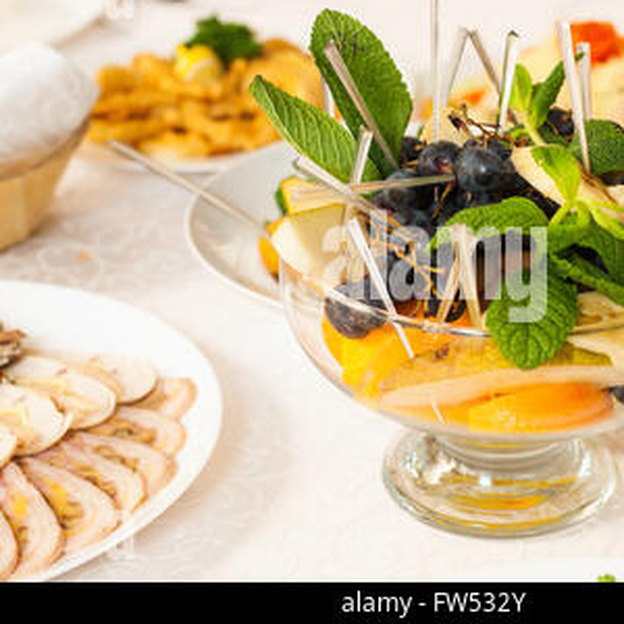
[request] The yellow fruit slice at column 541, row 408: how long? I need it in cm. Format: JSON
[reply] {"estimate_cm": 6.1}
